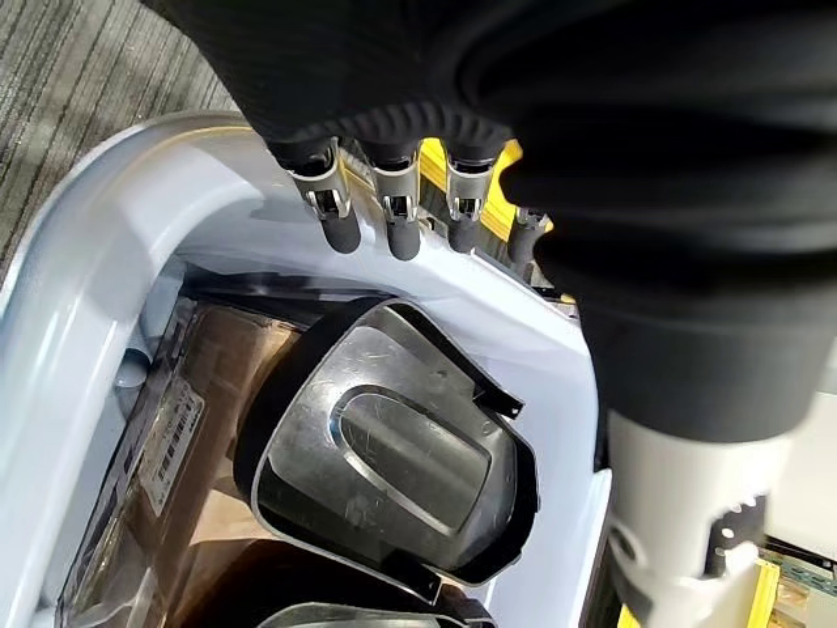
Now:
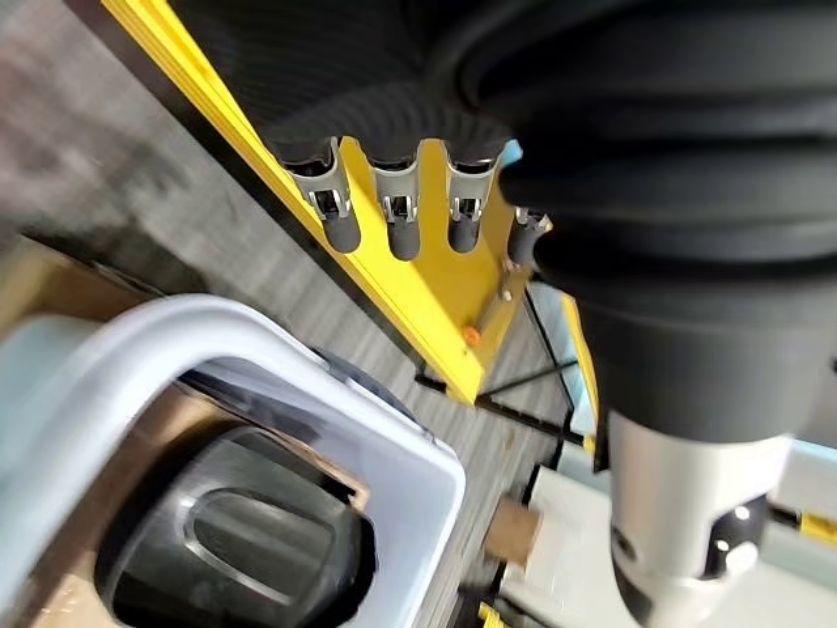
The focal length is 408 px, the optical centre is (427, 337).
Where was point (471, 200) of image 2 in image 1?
on the gripper
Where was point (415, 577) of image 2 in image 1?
[590, 513]
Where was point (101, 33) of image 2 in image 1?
out of view
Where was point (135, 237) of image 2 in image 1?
hidden
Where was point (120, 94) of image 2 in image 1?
[134, 21]
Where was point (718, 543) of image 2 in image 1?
on the gripper
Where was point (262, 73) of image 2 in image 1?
on the gripper
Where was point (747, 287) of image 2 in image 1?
on the gripper
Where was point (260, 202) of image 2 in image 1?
hidden
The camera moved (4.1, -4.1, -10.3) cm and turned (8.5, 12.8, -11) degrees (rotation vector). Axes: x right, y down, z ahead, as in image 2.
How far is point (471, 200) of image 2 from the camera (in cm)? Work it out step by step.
Match in image 1: it moves with the camera, so can't triangulate
Depth ~ 16.0 cm
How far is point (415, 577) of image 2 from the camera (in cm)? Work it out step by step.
Match in image 1: (590, 513)
Lens distortion: small
Without the rotation = (590, 513) rotated by (-8.5, -12.8, 11) degrees = (458, 599)
Shift in x = 458 - 415 = 43 px
Pixels from centre = 458 - 427 = 31 px
Depth = (focal length * move right - pixels from centre * move ahead) / shift = (408 * 4.1 - 31 * (-10.3)) / 43 = (1672.8 - (-319.3)) / 43 = 1992.1 / 43 = 46.3 cm
